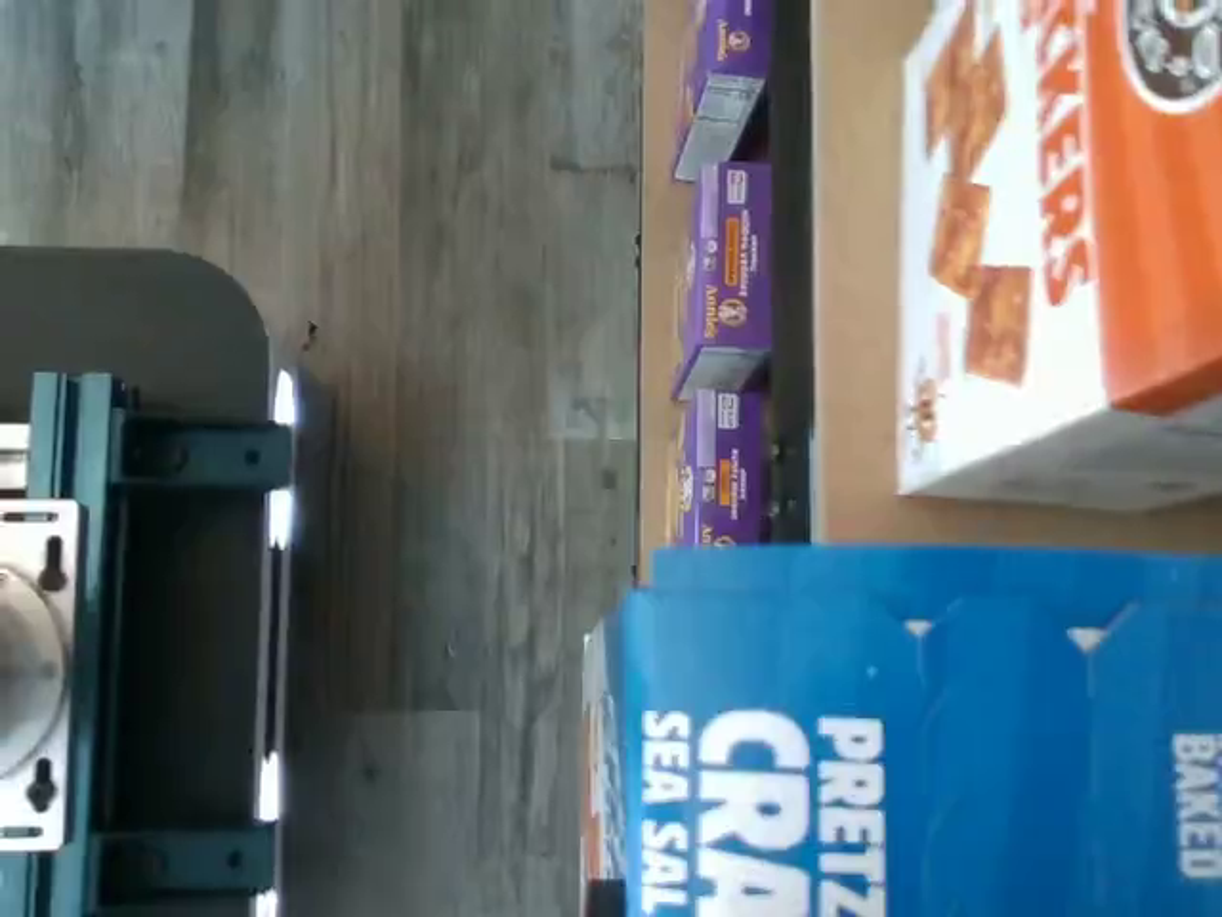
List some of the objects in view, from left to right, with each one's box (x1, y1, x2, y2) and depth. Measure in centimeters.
1. purple snack box: [672, 162, 771, 401], 82.8 cm
2. purple snack box: [674, 0, 773, 181], 86.7 cm
3. purple snack box: [676, 390, 766, 546], 81.0 cm
4. orange and white cracker box: [897, 0, 1222, 510], 23.7 cm

